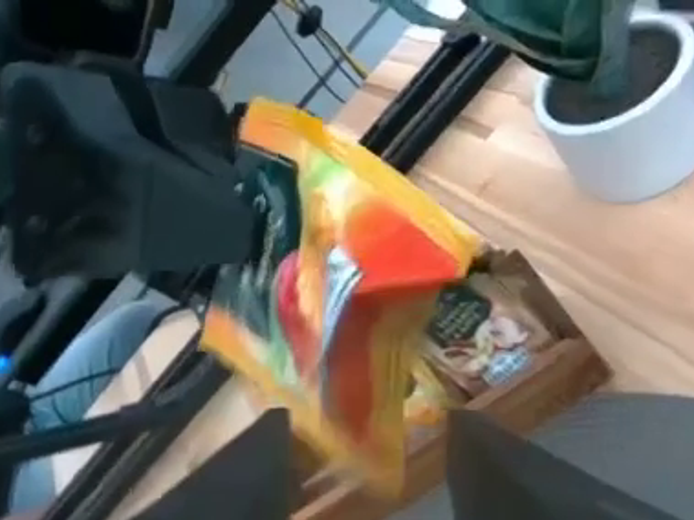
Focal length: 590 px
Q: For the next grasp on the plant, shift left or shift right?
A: I'd say right.
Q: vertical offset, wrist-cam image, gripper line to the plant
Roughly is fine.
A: Nudge it 10 centimetres up.
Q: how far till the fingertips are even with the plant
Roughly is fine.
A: Roughly 26 centimetres ahead of the tips.
